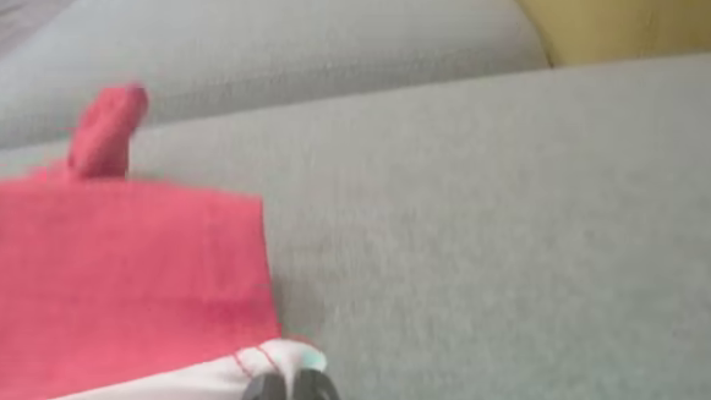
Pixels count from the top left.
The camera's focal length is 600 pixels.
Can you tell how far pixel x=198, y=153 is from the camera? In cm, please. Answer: Depth: 28.7 cm.
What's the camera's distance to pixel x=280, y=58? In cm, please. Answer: Looks like 53.4 cm.
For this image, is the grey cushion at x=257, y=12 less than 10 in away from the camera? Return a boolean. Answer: false
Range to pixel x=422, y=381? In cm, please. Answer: Around 14.6 cm.
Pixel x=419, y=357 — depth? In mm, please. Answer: Close to 153 mm.
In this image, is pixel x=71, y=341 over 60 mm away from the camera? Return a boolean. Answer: true
